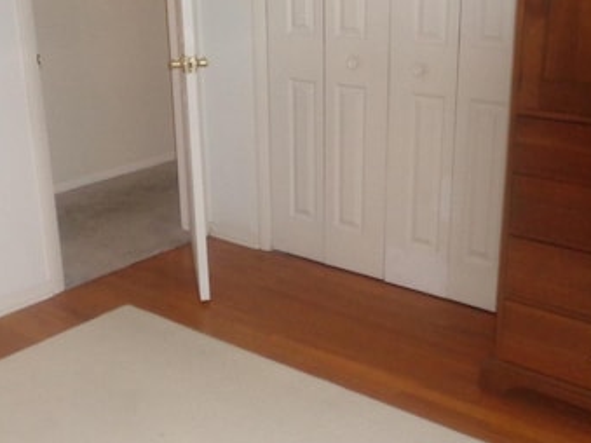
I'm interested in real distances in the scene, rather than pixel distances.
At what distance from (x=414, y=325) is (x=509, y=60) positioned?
1021 millimetres

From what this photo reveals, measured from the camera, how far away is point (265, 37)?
3.46 m

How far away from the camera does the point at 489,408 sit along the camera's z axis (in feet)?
8.15

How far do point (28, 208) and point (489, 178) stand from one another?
1788 millimetres

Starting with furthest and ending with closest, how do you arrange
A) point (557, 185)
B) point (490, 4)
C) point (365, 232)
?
1. point (365, 232)
2. point (490, 4)
3. point (557, 185)

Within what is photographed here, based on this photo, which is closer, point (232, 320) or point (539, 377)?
point (539, 377)

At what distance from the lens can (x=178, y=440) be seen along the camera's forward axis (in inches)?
91.6

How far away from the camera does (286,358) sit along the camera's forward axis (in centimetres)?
280

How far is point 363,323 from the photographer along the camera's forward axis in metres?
3.05

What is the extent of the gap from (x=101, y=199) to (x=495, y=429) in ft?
9.32

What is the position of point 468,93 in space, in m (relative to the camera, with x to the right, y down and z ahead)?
(0.62, -0.46, 2.92)

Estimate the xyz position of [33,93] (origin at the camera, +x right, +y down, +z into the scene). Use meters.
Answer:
(-1.01, -0.50, 3.09)

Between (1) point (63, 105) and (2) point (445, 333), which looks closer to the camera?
(2) point (445, 333)

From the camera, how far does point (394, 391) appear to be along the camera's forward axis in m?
2.59

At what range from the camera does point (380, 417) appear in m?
2.44

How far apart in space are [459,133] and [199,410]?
1.38 m

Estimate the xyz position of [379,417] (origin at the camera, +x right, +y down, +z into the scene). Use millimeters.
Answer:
(253, 594, 2437)

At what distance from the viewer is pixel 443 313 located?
3.12 meters

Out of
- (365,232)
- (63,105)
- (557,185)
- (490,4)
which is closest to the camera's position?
(557,185)

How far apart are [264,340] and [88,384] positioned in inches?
25.6

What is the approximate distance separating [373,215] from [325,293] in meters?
0.39

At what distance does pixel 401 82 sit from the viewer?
3099 mm

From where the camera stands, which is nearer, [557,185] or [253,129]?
[557,185]
